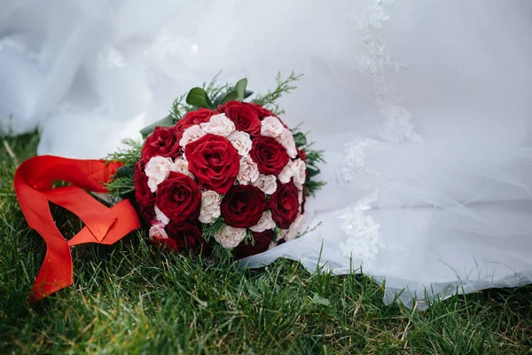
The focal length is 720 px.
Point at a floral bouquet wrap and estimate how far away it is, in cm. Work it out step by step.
Pixel: (182, 184)
Opposite edges: (27, 221), (320, 152)
Size in pixels = √((320 − 27)² + (221 − 152)²) = 301 px
Real size ≈ 38.0 cm
Distance = focal length × real size ÷ size in pixels = 720 × 38.0 ÷ 301 = 90.9 cm
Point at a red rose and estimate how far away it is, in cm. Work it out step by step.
Pixel: (144, 193)
Opposite edges: (138, 161), (148, 223)
Size in pixels = √((148 − 138)² + (223 − 161)²) = 63 px
Real size ≈ 7.9 cm
Distance = focal length × real size ÷ size in pixels = 720 × 7.9 ÷ 63 = 90.3 cm
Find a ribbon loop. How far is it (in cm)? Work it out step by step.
Pixel: (73, 201)
Opposite edges: (64, 287), (73, 159)
Size in pixels = √((73 − 64)² + (287 − 159)²) = 128 px
Real size ≈ 16.6 cm
Distance = focal length × real size ÷ size in pixels = 720 × 16.6 ÷ 128 = 93.4 cm
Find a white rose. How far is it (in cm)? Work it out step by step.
Pixel: (157, 171)
Opposite edges: (150, 189), (163, 157)
Size in pixels = √((163 − 150)² + (189 − 157)²) = 35 px
Real size ≈ 4.3 cm
Distance = focal length × real size ÷ size in pixels = 720 × 4.3 ÷ 35 = 88.5 cm
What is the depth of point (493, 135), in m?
0.988
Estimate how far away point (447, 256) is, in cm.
93.4
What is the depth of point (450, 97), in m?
1.004
